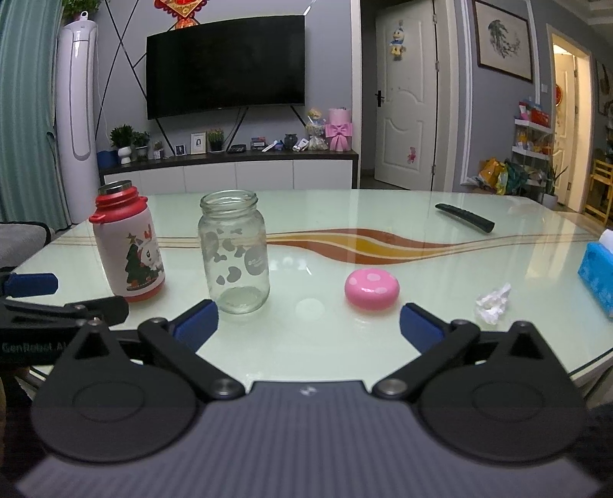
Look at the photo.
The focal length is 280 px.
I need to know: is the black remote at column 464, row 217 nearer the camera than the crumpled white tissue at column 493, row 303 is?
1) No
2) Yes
1)
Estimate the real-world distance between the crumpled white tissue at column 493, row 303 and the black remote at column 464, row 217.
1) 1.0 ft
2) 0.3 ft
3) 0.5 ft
1)
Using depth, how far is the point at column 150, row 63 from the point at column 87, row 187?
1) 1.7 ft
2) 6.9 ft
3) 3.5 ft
3)
